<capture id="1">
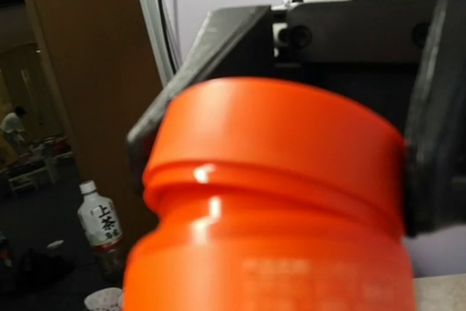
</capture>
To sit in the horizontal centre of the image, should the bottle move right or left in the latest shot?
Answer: right
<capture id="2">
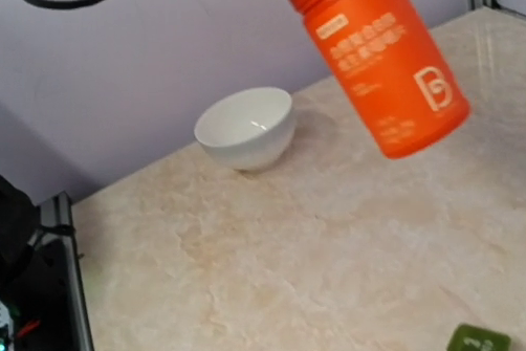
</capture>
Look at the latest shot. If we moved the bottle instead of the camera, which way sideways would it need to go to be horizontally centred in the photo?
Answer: left
